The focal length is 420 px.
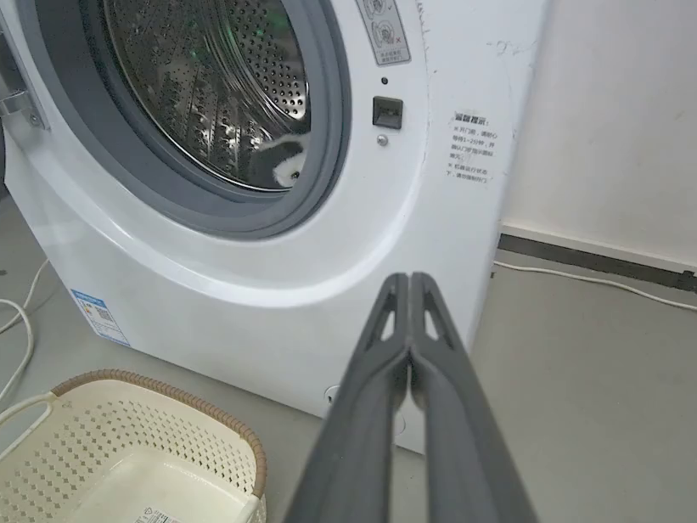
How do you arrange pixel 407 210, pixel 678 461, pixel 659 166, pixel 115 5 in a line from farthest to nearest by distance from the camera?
pixel 659 166
pixel 678 461
pixel 115 5
pixel 407 210

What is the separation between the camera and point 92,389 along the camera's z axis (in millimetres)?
544

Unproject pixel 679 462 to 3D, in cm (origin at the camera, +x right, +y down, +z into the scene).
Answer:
(47.9, 29.4, 53.8)

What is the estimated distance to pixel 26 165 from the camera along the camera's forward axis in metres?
0.518

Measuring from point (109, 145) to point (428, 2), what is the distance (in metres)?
0.389

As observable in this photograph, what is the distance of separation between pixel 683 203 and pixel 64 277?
1044 millimetres

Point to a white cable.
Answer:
(30, 345)

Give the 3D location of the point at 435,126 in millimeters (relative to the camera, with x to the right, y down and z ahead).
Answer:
(59, -92, 276)

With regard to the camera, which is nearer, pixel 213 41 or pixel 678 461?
pixel 213 41

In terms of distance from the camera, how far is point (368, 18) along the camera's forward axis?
0.895 feet

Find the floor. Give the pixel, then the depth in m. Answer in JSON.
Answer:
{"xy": [537, 379], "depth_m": 0.664}

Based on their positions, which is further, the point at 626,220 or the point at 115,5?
the point at 626,220

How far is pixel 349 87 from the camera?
1.037ft

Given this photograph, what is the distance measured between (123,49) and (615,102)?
2.379 ft

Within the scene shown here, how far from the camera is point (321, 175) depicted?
364 millimetres

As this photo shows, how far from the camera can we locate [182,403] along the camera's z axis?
50.7cm

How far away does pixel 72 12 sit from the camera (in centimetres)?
43.0

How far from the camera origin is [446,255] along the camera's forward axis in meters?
0.333

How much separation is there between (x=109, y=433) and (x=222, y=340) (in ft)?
0.647
